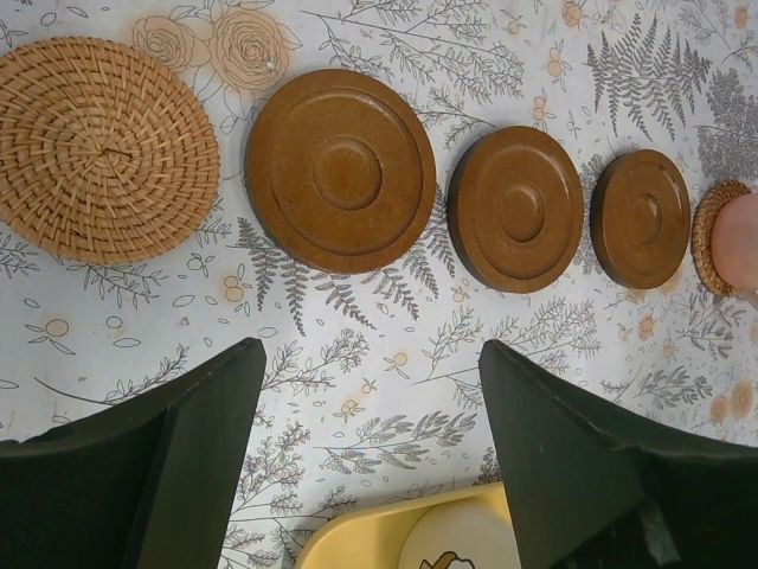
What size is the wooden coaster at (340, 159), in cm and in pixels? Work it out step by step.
Real size ≈ 10.7 cm
Opposite edges: (341, 70), (341, 272)
Size in pixels = 272 - 70 = 202 px
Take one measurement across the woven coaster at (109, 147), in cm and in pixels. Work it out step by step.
Real size ≈ 9.8 cm
Opposite edges: (109, 42), (109, 263)
Size in pixels = 263 - 42 = 221 px
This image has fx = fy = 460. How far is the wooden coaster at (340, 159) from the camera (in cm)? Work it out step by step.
Depth = focal length × real size / size in pixels = 460 × 10.7 / 202 = 24.4 cm
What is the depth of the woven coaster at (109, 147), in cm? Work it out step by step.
Depth = focal length × real size / size in pixels = 460 × 9.8 / 221 = 20.4 cm
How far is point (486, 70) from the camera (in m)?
0.297
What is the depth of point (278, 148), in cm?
23.3
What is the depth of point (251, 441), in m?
0.244
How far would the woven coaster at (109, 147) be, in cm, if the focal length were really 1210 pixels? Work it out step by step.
Depth = focal length × real size / size in pixels = 1210 × 9.8 / 221 = 53.7 cm
